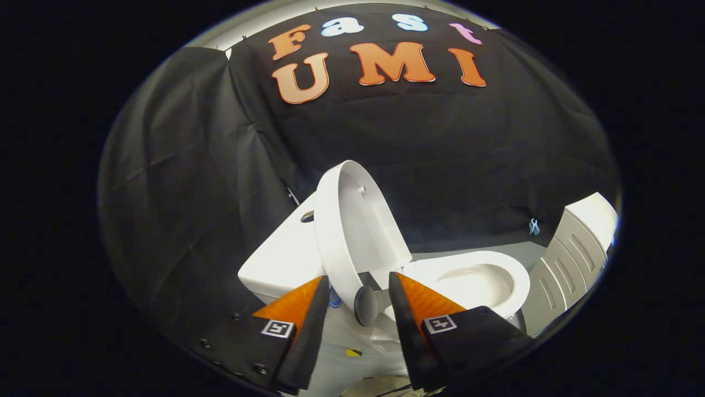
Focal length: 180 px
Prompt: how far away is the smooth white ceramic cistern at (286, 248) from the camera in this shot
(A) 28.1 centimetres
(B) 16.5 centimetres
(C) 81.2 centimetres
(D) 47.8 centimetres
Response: A

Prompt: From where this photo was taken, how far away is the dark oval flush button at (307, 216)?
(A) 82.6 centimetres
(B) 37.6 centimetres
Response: B

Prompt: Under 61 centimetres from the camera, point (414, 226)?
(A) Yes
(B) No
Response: B

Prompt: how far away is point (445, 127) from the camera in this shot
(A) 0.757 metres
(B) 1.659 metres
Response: A

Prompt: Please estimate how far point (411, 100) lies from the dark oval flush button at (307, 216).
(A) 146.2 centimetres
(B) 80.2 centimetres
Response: B

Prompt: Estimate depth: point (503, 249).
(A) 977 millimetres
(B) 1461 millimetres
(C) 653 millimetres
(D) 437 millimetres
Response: A

